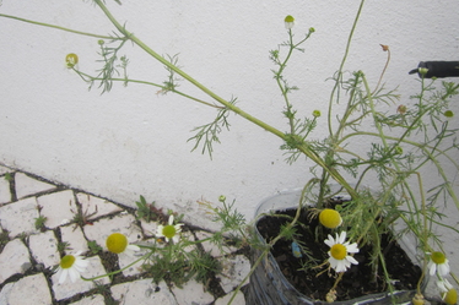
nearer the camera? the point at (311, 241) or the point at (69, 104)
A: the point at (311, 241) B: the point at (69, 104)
A
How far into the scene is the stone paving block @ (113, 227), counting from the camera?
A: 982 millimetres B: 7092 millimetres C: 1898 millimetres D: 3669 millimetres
A
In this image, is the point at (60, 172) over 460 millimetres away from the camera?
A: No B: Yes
B
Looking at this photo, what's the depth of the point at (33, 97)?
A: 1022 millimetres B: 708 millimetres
A
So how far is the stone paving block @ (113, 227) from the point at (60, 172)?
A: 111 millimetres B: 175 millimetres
B
